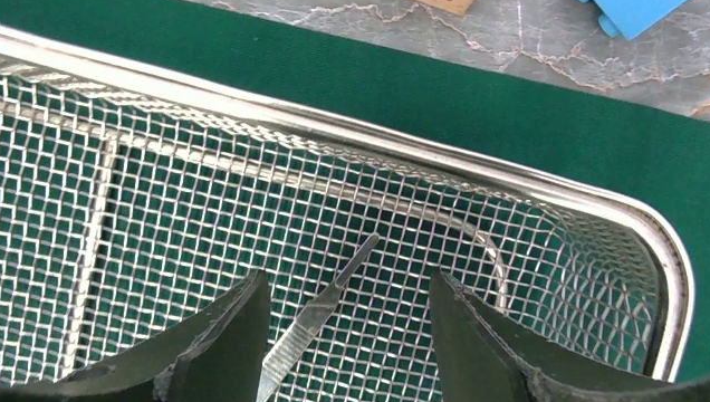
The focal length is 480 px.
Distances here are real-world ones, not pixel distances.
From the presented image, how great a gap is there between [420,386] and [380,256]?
5.3 centimetres

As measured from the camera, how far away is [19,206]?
0.573 ft

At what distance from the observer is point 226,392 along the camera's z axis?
98 millimetres

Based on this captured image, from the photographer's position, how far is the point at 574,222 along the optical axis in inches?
5.83

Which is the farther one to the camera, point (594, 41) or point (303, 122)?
point (594, 41)

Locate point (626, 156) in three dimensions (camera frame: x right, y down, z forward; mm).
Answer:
(101, -16, 179)

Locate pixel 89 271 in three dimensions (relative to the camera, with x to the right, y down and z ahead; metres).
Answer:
(-0.097, 0.026, 0.175)

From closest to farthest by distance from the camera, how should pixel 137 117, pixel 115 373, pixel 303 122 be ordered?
1. pixel 115 373
2. pixel 303 122
3. pixel 137 117

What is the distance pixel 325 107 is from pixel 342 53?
0.02 m

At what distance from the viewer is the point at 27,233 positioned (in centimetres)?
17.5

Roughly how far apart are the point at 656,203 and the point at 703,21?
67 mm

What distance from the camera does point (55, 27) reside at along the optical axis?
172 mm

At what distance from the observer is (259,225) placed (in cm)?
17.5

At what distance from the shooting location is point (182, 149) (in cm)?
17.4

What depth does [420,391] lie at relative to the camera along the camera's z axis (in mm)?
182

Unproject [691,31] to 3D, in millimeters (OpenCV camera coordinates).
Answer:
(122, -61, 178)

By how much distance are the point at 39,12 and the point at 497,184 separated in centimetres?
16.6

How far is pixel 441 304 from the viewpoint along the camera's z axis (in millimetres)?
130

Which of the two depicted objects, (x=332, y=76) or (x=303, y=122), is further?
(x=332, y=76)

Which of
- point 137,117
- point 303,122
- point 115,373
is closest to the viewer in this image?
point 115,373

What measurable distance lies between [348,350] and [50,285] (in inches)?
4.46

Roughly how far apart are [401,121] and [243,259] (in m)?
0.08

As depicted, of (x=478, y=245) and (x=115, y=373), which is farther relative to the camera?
(x=478, y=245)
